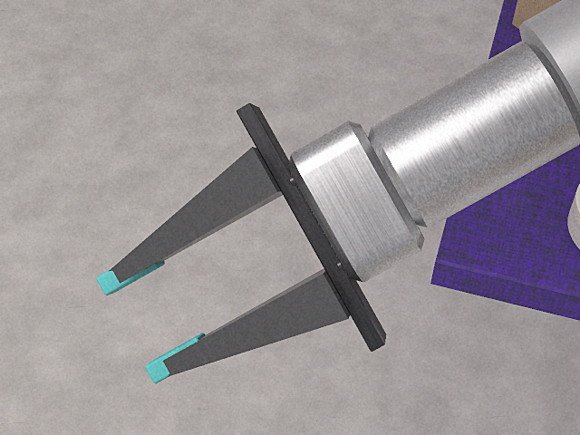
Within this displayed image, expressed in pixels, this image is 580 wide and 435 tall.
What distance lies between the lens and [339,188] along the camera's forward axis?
0.369m

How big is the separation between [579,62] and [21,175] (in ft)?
4.966

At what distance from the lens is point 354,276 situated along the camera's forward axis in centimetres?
37.4

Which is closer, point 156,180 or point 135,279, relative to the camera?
point 135,279

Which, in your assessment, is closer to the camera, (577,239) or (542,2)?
(577,239)

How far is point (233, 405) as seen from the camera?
1.476m

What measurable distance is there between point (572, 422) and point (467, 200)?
1.195m

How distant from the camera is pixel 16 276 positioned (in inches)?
63.58

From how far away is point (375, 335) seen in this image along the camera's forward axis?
0.371 m

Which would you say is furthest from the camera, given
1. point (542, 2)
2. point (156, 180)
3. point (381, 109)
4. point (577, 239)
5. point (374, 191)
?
point (381, 109)

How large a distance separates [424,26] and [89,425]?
1.053 meters

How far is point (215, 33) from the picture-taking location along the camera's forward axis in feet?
6.666

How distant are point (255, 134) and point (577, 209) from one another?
0.492 metres

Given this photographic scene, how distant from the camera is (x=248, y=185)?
0.365 m

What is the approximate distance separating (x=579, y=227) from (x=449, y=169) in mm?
480

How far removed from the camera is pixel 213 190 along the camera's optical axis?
369mm

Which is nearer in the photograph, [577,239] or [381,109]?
[577,239]

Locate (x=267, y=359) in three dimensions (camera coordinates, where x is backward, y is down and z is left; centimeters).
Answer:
(-153.0, 20.4, 3.2)

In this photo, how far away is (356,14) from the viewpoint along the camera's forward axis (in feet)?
6.853

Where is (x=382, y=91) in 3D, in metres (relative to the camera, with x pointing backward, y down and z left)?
(-1.938, -0.231, -0.170)

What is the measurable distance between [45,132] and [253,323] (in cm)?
152.6

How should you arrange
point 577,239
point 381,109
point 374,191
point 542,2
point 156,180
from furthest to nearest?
point 381,109
point 156,180
point 542,2
point 577,239
point 374,191

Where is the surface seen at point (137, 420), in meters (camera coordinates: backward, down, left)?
(-1.454, 0.279, 0.209)
